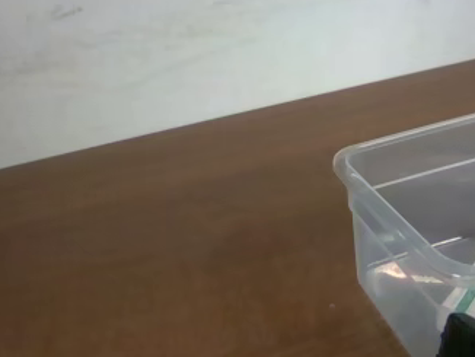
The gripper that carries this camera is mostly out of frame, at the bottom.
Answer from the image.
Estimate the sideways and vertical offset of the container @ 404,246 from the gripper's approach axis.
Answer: Move 94 mm right and 61 mm down.
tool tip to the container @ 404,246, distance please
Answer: I'd put it at 165 mm.
